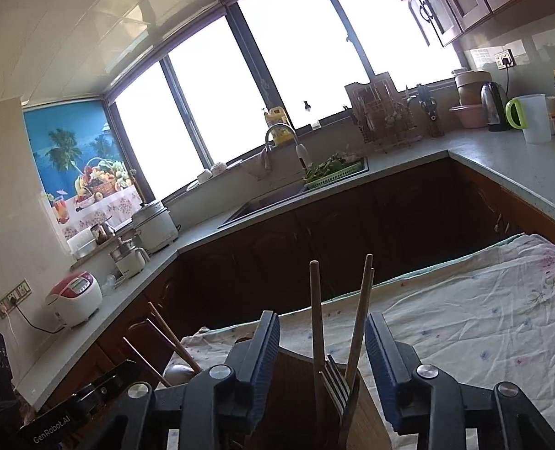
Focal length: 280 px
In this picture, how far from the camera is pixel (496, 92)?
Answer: Roughly 81.5 centimeters.
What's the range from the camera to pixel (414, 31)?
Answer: Roughly 134.8 centimeters.
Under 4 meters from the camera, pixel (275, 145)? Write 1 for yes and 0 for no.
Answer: 1
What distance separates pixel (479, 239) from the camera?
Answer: Roughly 85.8 centimeters.
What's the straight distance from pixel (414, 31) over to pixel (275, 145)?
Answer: Roughly 120.9 centimeters.
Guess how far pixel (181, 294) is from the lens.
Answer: Roughly 141.3 centimeters.
